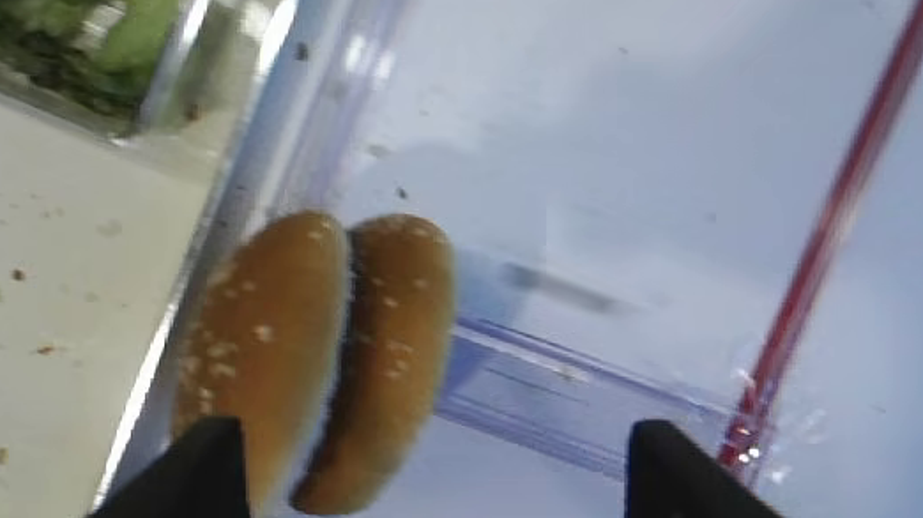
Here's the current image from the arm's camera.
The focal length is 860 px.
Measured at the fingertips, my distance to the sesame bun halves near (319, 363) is three inches.
